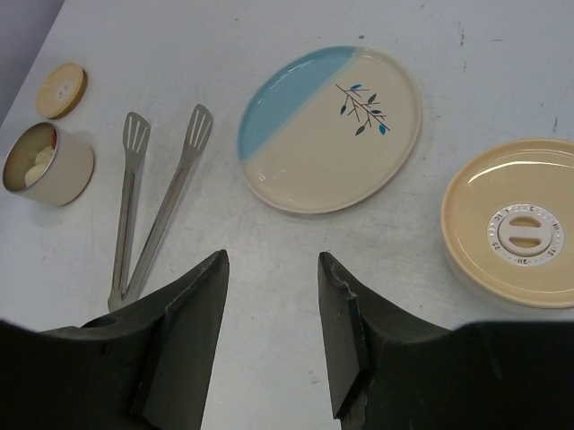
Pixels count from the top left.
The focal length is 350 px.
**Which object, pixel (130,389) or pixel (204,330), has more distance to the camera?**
pixel (204,330)

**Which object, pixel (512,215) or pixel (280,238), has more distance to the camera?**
pixel (280,238)

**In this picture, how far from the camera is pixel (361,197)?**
around 0.341 meters

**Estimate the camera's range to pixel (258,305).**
around 0.360 meters

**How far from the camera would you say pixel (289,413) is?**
around 0.315 meters

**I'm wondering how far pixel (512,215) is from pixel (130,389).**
around 0.249 meters

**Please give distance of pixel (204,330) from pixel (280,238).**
around 0.269 meters

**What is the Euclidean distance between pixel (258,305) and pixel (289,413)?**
around 0.103 meters

